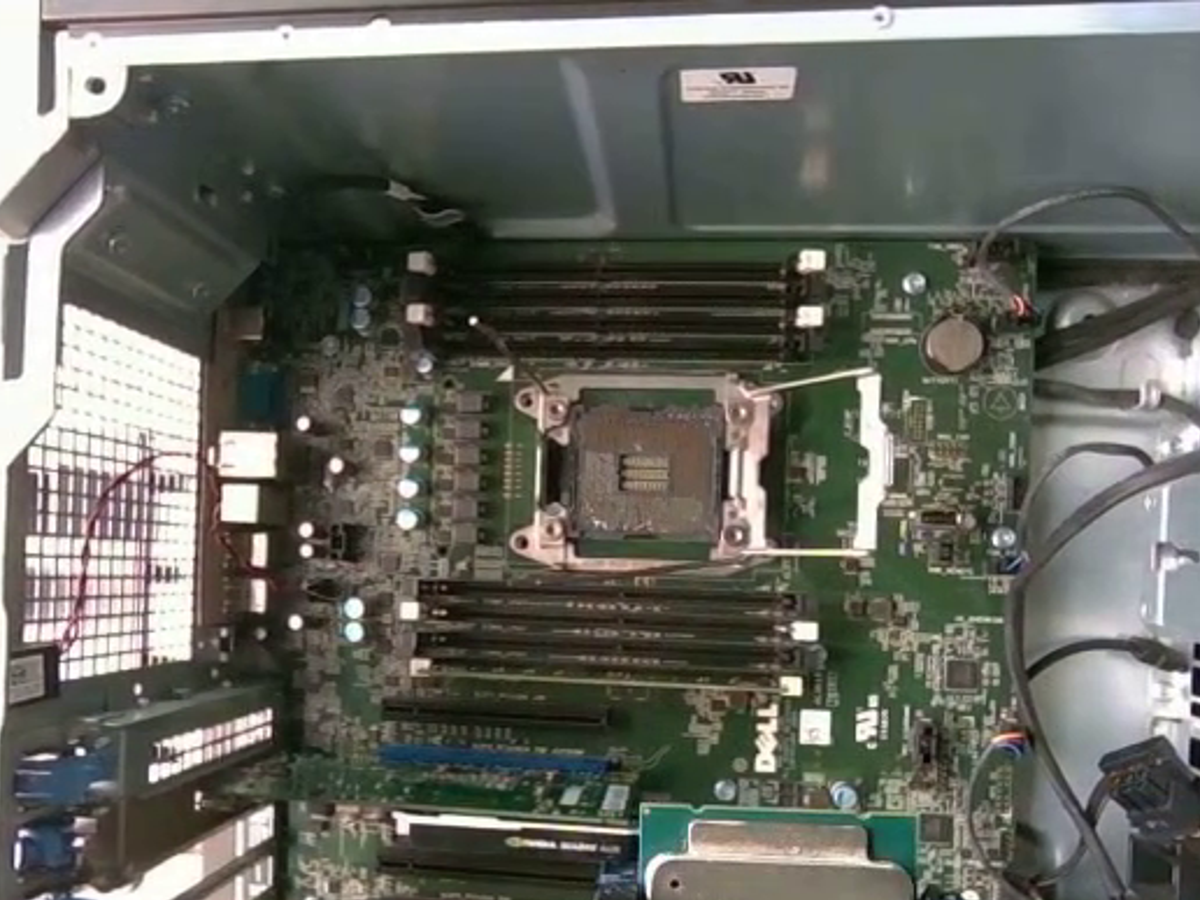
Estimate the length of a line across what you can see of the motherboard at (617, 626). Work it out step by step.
True size ≈ 27.3 cm
Opposite edges: (291, 626), (1001, 626)
Size in the image = 1001 - 291 = 710 px
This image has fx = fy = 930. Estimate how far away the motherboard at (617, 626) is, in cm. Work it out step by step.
Depth = focal length * true size / size in the image = 930 * 27.3 / 710 = 35.8 cm
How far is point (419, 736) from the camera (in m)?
0.37
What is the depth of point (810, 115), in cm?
26.2
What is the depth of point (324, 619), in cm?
37.5
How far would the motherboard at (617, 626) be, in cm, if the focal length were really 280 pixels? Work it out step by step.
Depth = focal length * true size / size in the image = 280 * 27.3 / 710 = 10.8 cm
